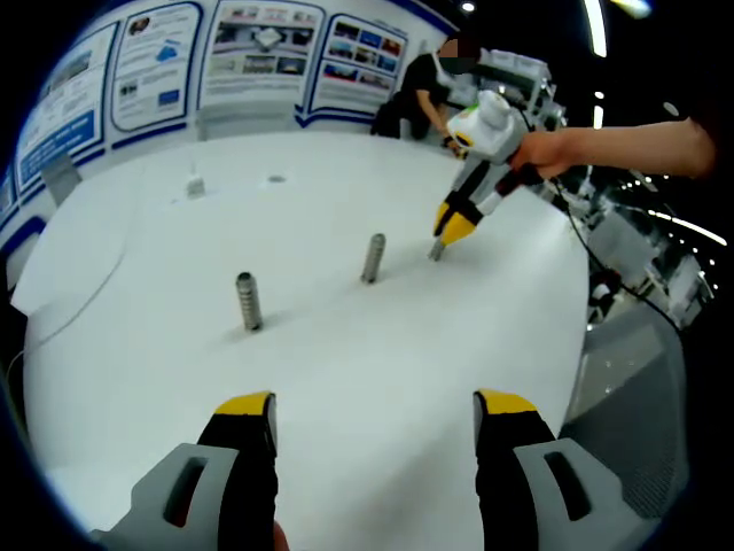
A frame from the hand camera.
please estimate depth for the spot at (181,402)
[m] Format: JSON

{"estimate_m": 0.12}

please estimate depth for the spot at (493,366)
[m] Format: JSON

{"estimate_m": 0.22}

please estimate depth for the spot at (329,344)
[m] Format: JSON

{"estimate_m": 0.20}

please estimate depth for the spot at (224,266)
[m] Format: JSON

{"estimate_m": 0.23}

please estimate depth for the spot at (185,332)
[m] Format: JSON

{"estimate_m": 0.17}

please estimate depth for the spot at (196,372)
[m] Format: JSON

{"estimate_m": 0.15}

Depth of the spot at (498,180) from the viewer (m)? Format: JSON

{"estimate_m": 0.24}

